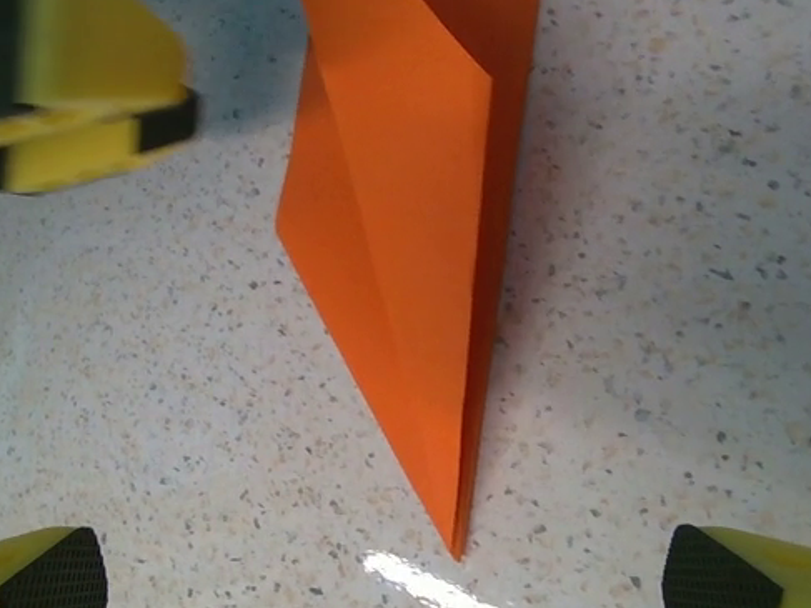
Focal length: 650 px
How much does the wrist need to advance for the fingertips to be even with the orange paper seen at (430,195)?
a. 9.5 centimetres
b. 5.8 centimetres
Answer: a.
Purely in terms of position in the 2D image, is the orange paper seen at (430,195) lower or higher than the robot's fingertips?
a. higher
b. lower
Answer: a.
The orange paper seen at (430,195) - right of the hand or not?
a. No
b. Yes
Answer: b.
